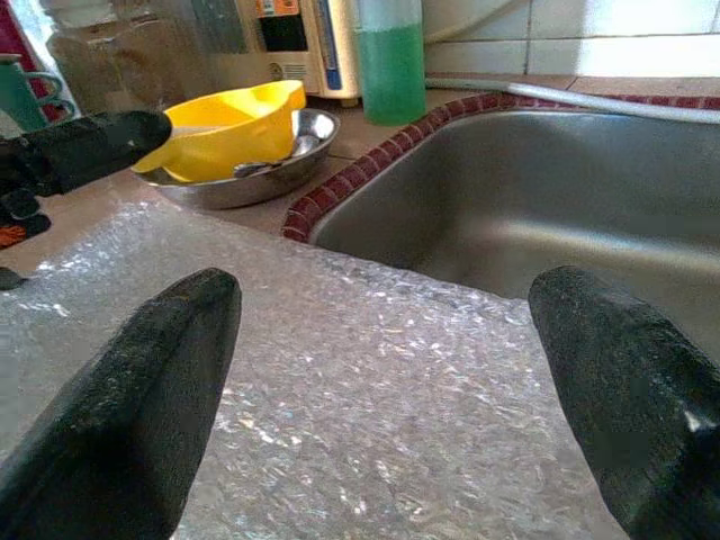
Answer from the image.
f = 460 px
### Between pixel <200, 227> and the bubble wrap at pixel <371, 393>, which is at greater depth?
pixel <200, 227>

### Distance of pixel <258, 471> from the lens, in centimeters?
13.0 centimeters

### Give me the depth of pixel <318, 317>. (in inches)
7.1 inches

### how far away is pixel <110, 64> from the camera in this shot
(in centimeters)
43.4 centimeters

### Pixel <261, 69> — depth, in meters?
0.470 meters

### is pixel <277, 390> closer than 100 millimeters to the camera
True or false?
false

